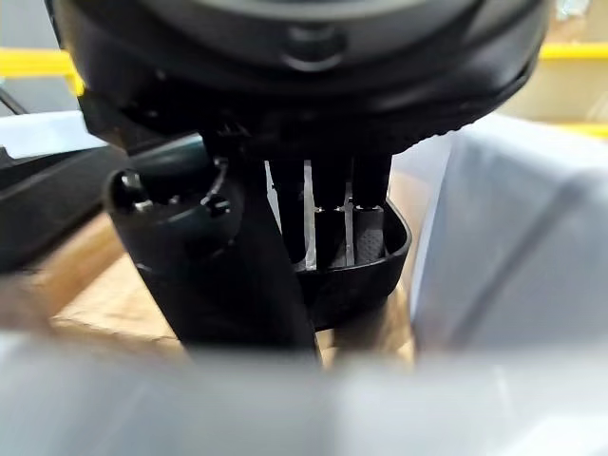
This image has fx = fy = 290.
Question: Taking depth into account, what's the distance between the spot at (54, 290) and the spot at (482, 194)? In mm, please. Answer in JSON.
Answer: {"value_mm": 212}

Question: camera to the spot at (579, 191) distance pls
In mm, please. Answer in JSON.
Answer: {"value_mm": 86}

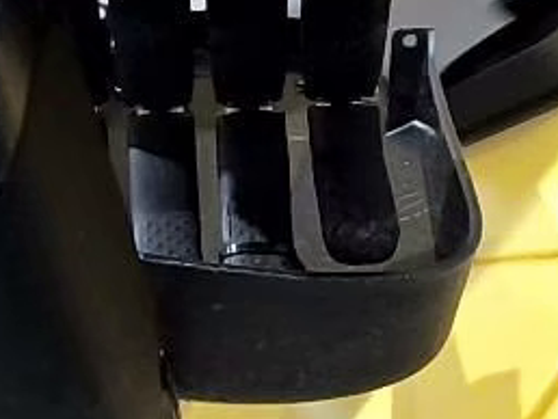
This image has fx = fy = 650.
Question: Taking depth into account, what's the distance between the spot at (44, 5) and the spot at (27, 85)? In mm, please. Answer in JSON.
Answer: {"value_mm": 9}

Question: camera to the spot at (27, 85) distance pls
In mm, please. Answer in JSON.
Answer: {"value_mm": 51}

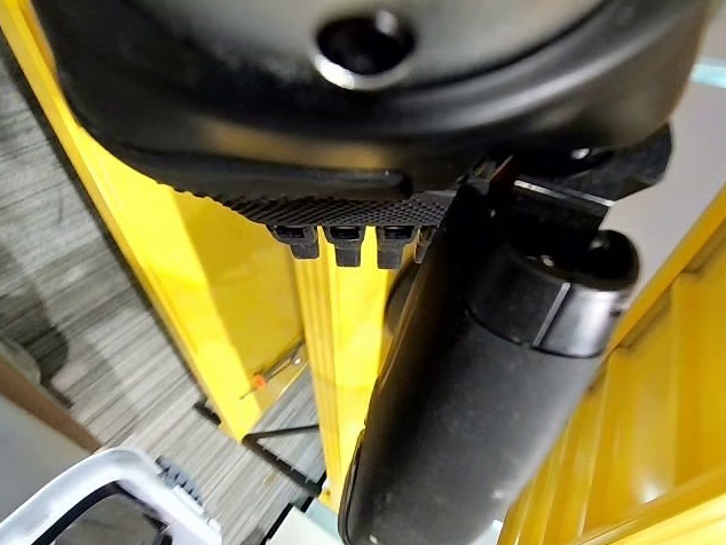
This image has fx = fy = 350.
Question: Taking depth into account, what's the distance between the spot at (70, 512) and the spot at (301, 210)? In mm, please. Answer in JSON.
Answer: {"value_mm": 468}

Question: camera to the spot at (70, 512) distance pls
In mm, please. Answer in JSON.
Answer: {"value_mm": 361}

